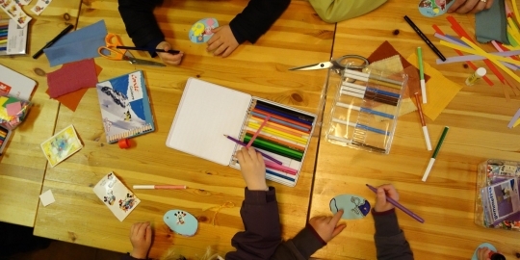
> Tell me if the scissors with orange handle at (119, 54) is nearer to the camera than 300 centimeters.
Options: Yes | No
Yes
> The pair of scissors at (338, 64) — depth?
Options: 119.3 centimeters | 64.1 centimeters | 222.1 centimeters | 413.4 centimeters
119.3 centimeters
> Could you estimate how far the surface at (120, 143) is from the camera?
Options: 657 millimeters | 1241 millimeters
1241 millimeters
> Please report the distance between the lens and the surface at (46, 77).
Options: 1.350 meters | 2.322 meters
1.350 meters
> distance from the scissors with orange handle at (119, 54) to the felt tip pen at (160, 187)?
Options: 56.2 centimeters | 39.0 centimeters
39.0 centimeters
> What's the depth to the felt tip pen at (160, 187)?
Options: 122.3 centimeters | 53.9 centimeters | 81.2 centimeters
122.3 centimeters
